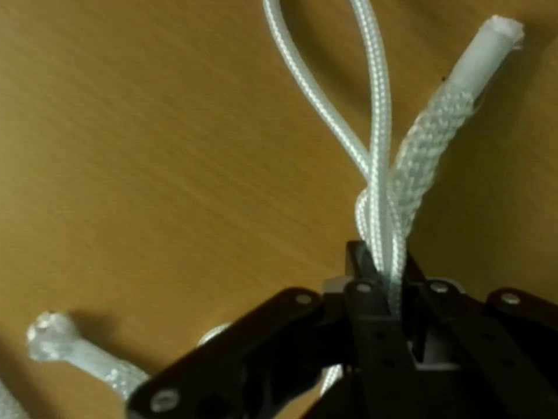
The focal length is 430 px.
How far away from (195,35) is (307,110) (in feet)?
0.167

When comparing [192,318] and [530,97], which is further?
[192,318]

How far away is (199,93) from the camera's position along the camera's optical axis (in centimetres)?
17.0

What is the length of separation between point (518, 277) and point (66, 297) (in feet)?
0.657

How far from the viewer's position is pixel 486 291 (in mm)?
178

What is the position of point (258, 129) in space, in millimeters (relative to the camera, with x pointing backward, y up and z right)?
(-171, 32, -8)

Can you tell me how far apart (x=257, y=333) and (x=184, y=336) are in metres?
0.107

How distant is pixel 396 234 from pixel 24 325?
17.8cm

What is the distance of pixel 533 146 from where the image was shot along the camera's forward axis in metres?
0.161

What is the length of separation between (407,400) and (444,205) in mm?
112

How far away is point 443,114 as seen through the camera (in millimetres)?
148

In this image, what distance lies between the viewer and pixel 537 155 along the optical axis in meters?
0.162

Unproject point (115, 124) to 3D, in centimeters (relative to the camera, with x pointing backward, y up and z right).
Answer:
(-17.7, 3.4, -6.6)

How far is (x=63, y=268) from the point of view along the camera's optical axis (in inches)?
7.76

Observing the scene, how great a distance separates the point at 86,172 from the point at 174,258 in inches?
2.03

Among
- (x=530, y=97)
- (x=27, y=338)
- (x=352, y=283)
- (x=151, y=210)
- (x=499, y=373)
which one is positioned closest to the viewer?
(x=499, y=373)

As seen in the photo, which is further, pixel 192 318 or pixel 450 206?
pixel 192 318

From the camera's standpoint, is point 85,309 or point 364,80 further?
point 85,309

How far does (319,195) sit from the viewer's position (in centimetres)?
17.6

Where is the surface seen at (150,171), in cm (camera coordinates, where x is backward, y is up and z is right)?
(-18.1, 1.6, -5.3)

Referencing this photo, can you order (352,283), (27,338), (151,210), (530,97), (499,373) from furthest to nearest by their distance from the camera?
(27,338), (151,210), (530,97), (352,283), (499,373)

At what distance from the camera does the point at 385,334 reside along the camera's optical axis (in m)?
0.097

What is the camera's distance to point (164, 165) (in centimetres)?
17.9
